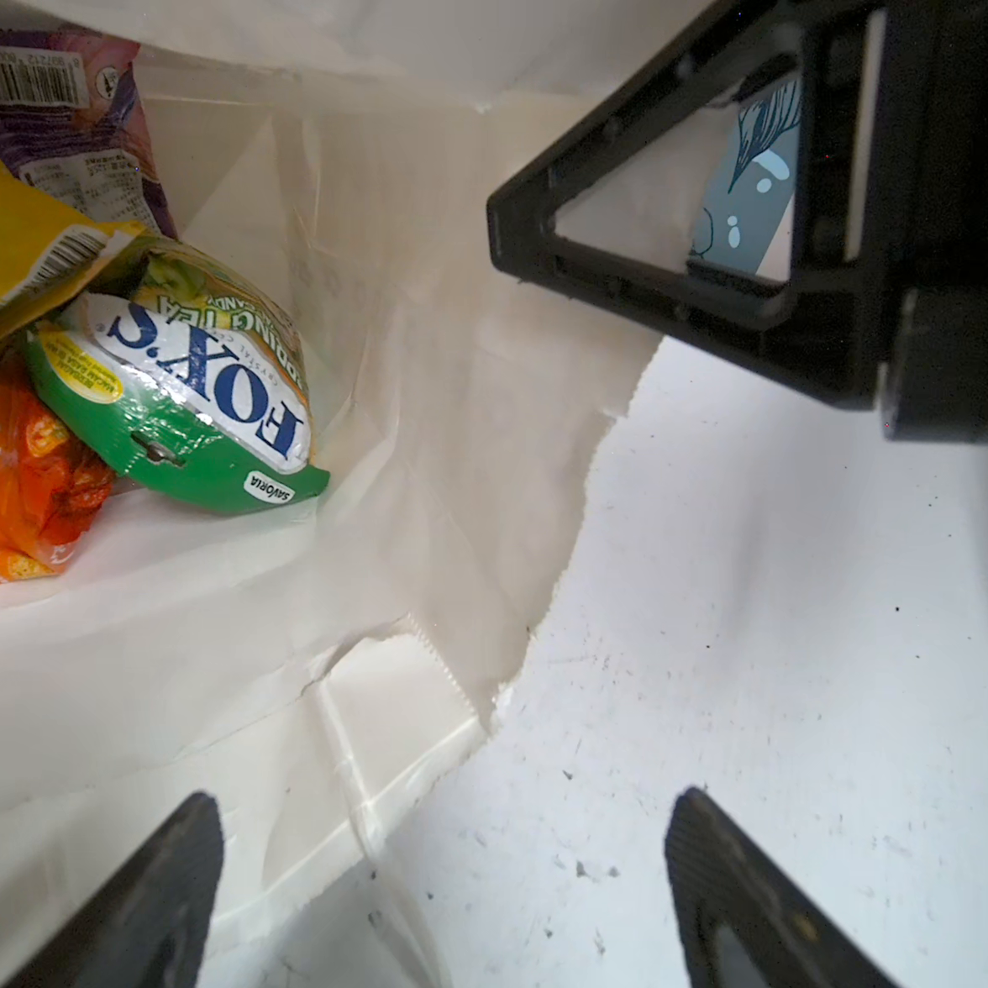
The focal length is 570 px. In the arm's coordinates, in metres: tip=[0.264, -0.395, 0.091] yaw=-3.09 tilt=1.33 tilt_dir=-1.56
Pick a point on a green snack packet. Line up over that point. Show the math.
Green snack packet: at (168, 372)
Where the gripper would land: (397, 947)
Offset right in the picture ~ -0.092 m
Offset up in the picture ~ 0.133 m
Picture right, in the arm's axes = (cos(yaw), sin(yaw)) = (cos(-3.09), sin(-3.09)) = (-0.999, -0.052)
Picture up, in the arm's axes = (-sin(yaw), cos(yaw)) = (0.052, -0.999)
Move = offset right * picture right + offset up * picture up = -0.092 * (-0.999, -0.052) + 0.133 * (0.052, -0.999) = (0.099, -0.128) m
New position = tip + move = (0.264, -0.395) + (0.099, -0.128) = (0.363, -0.523) m
Distance to move = sqrt(0.099**2 + (-0.128)**2) = 0.162 m
Lined up before moving (within 0.02 m)? 0.162 >= 0.02, so no
